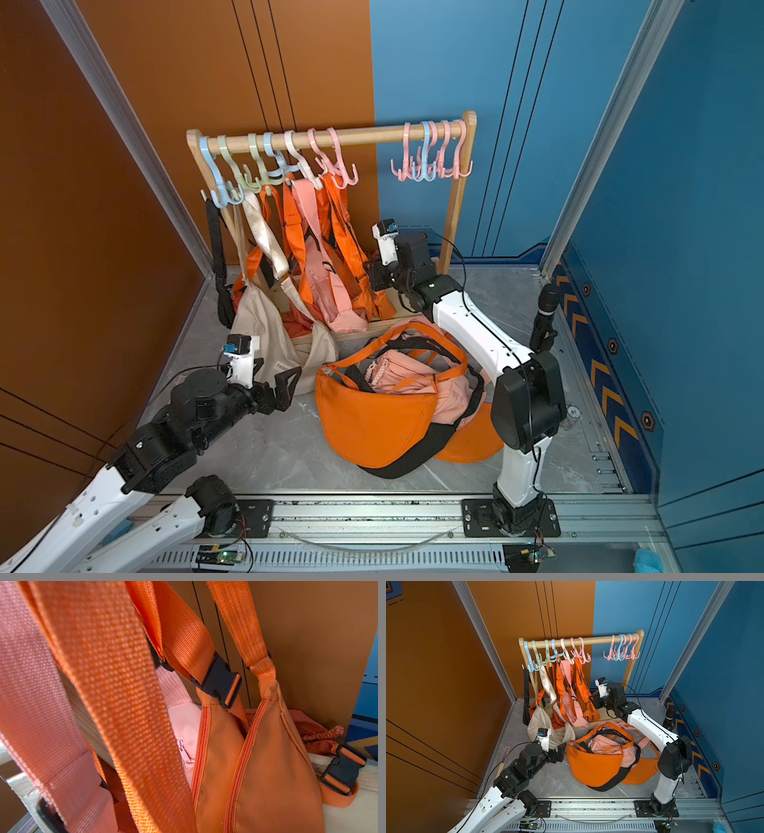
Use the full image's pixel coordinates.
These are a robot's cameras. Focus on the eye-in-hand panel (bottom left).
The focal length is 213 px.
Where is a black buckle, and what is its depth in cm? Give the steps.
Location: (220, 681)
Endpoints: (208, 694), (231, 671)
Span in the image = sqrt((231 - 208)^2 + (694 - 671)^2) = 33 px
Physical span: about 3.8 cm
Depth = focal length * physical span / span in the image = 213 * 3.8 / 33 = 24.5 cm
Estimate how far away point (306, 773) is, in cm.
31.1
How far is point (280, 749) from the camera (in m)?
0.293
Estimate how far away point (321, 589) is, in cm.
26.8
